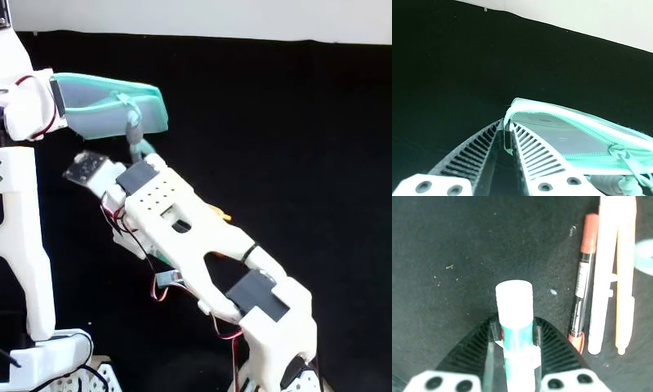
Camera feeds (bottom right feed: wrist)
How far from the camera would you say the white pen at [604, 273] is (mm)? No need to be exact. 146 mm
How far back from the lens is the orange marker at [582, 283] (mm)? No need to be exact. 152 mm
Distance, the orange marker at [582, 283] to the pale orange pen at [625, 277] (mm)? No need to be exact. 34 mm
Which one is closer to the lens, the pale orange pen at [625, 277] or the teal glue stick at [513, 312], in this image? The teal glue stick
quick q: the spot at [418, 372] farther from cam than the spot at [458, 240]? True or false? True
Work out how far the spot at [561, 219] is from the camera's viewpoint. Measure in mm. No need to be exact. 139 mm
